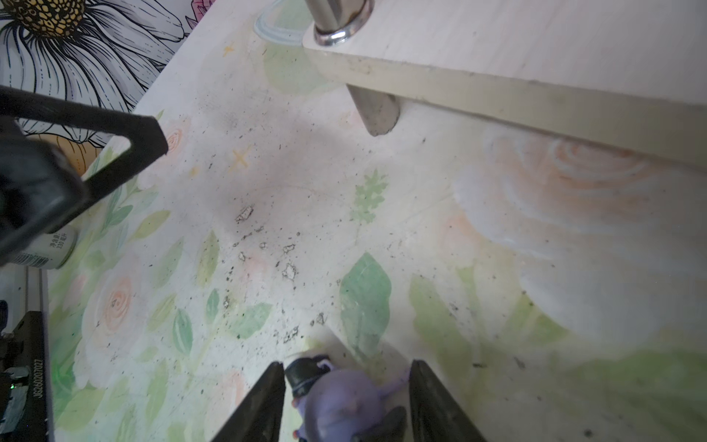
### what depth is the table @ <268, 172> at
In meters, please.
0.206 meters

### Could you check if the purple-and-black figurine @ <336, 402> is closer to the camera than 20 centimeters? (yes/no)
Yes

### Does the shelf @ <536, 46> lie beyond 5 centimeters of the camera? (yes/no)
Yes

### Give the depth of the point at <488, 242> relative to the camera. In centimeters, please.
12.0 centimeters

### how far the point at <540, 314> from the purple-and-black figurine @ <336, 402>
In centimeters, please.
9.1 centimeters

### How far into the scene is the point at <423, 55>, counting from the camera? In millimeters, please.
89 millimeters

